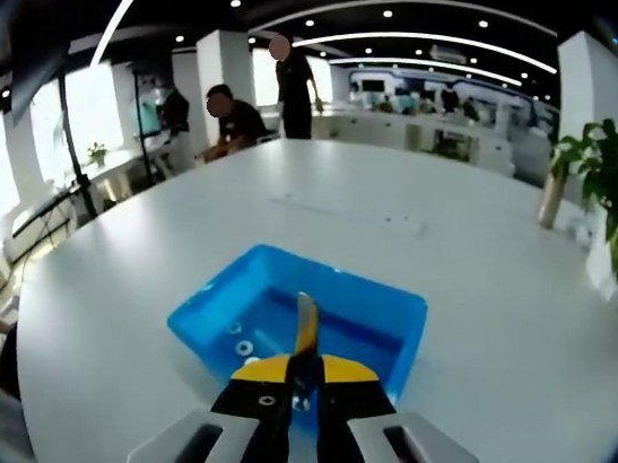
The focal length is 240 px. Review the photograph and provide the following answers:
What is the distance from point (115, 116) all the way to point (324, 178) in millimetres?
4130

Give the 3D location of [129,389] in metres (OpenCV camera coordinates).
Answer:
(-0.164, 0.143, 0.135)

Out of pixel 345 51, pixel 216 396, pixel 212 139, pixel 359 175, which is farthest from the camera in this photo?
pixel 345 51

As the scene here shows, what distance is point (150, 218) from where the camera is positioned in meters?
0.43

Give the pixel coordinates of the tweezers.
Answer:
(305, 328)

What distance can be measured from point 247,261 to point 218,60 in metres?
3.79

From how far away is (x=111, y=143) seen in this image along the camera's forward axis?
2.67 m

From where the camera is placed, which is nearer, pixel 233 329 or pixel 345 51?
pixel 233 329

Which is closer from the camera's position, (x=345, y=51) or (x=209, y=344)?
(x=209, y=344)

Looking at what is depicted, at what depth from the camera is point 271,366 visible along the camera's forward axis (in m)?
0.09

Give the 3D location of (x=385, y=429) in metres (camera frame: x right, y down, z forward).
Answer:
(0.022, 0.054, 0.047)

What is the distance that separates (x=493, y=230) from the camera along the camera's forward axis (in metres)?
0.33

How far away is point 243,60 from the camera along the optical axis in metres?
2.98

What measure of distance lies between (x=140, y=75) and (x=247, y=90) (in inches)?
94.46

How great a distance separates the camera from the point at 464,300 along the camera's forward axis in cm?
21.6

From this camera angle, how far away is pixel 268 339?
197 millimetres

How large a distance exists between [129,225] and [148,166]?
56.53 inches

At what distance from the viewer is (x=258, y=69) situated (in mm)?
3831
